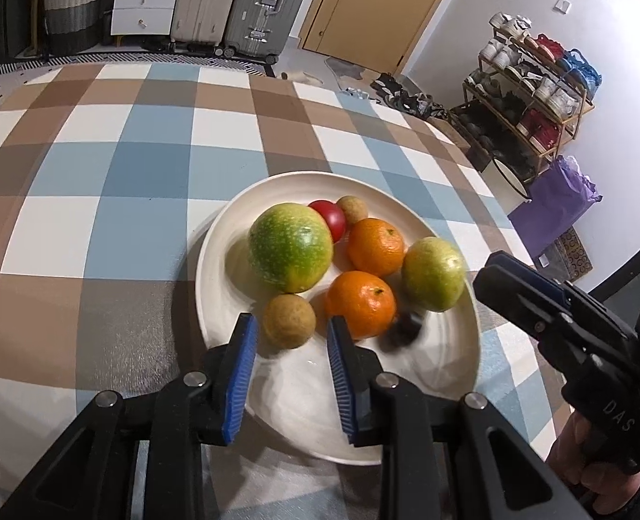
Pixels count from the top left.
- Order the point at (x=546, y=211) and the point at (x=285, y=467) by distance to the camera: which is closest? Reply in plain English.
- Should be the point at (x=285, y=467).
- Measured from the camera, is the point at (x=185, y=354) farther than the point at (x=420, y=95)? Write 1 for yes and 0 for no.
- 0
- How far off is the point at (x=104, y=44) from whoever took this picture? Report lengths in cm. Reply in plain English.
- I'd say 104.4cm.
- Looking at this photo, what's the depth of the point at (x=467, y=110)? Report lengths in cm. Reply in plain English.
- The depth is 157.1cm.
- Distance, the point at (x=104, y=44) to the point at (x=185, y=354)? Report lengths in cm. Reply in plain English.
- Roughly 197.3cm in a straight line.
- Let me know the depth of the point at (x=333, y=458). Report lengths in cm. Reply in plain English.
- The camera is 11.6cm from the point at (x=333, y=458).
